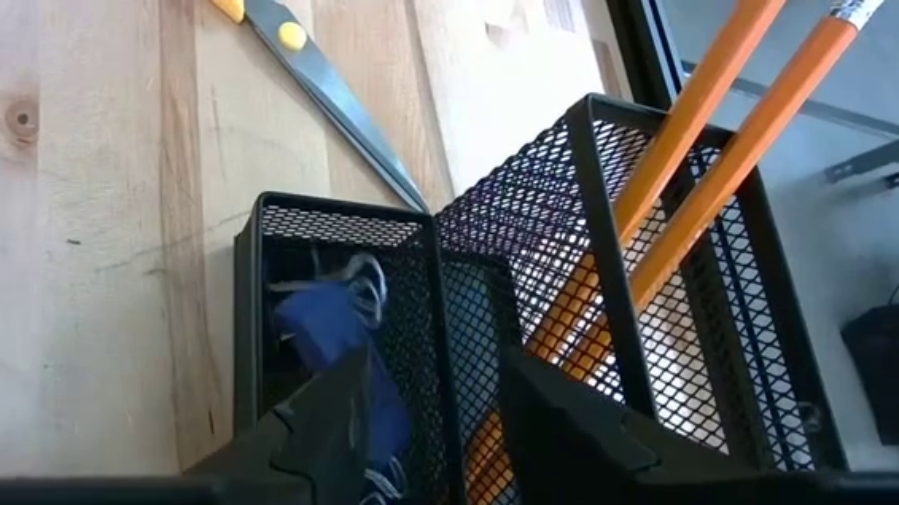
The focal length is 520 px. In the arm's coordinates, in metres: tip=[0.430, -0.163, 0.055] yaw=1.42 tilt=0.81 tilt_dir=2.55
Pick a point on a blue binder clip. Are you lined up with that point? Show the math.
Blue binder clip: pixel (322, 325)
Where the gripper would land, going straight down: (343, 404)
Error right in the image ≈ -0.019 m
Error up in the image ≈ 0.015 m
Image right, in the arm's axes = (cos(yaw), sin(yaw)) = (cos(1.42), sin(1.42)) = (0.150, 0.989)
Image up, in the arm's axes = (-sin(yaw), cos(yaw)) = (-0.989, 0.150)
Move = error right * image right + error up * image up = -0.019 * (0.150, 0.989) + 0.015 * (-0.989, 0.150) = (-0.018, -0.017) m
New position = tip + move = (0.430, -0.163) + (-0.018, -0.017) = (0.412, -0.180) m
Length of the move = sqrt((-0.018)^2 + (-0.017)^2) = 0.025 m
Lined up (within 0.02 m)? 0.025 >= 0.02, so no
